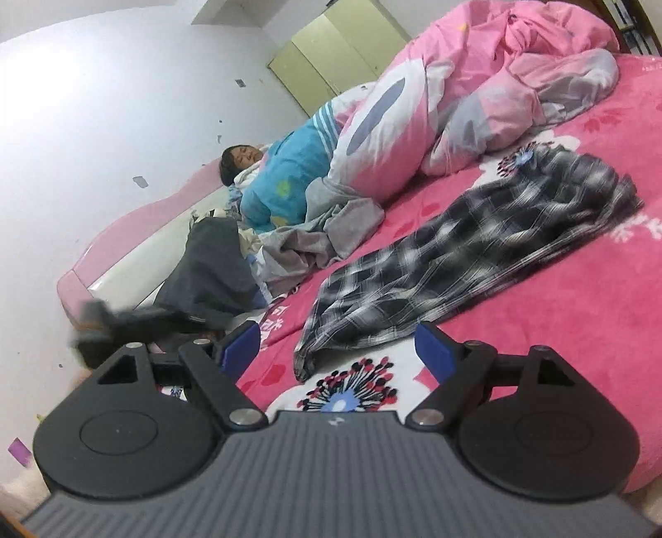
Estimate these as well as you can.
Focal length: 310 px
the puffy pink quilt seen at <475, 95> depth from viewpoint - 0.572m.
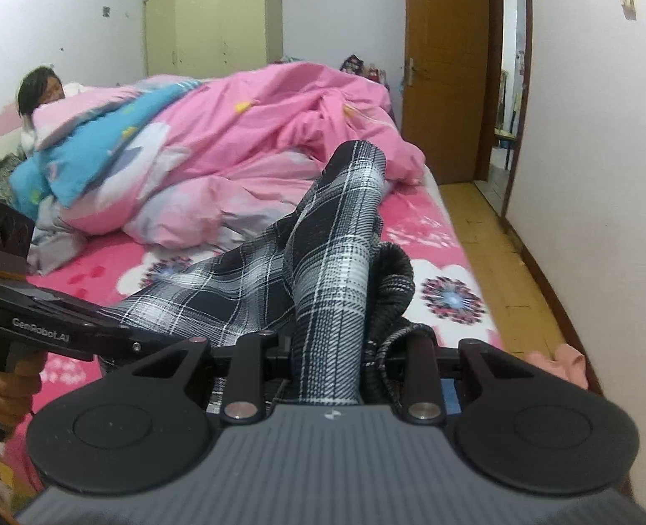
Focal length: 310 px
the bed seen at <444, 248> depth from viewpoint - 0.672m.
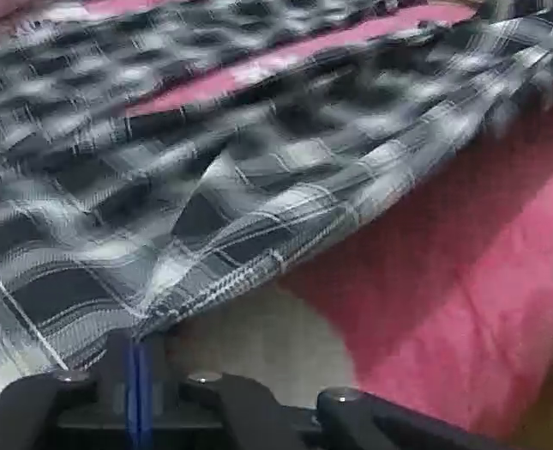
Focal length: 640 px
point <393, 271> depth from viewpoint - 0.262m.
